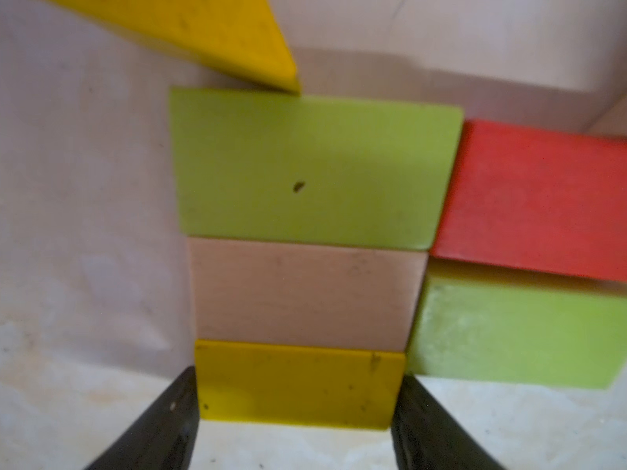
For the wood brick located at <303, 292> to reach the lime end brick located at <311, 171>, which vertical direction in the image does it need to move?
up
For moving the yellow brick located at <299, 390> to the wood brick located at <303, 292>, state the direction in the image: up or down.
up
